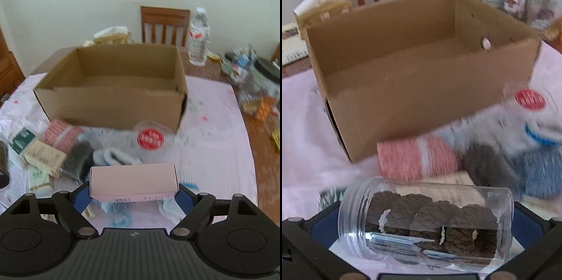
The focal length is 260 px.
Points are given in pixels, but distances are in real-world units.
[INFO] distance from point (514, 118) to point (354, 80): 26.1 cm.
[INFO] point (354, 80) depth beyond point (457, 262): 29.9 cm.
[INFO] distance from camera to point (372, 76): 41.7 cm.
